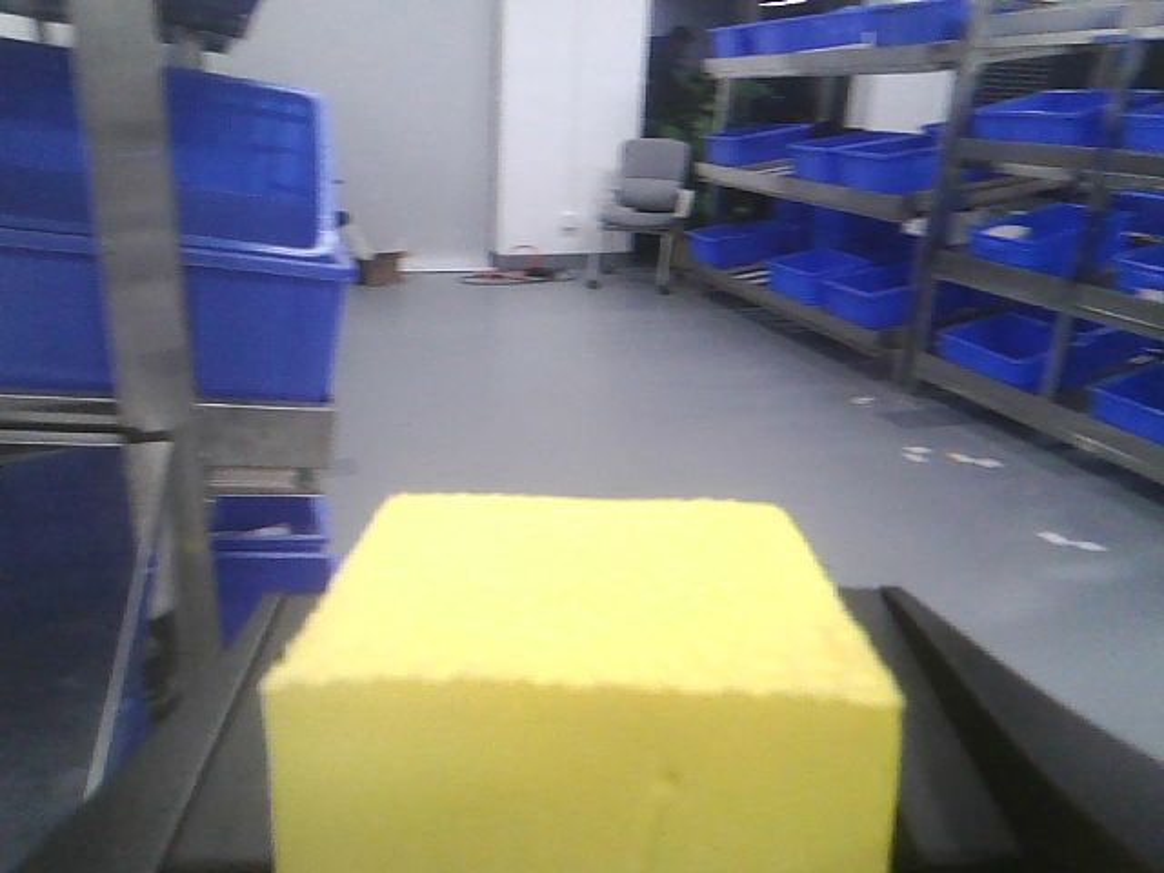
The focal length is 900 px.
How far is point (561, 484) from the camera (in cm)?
281.7
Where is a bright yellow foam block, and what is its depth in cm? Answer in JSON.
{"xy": [573, 602], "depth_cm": 8.2}
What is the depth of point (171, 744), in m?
0.088
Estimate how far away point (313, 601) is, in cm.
10.5
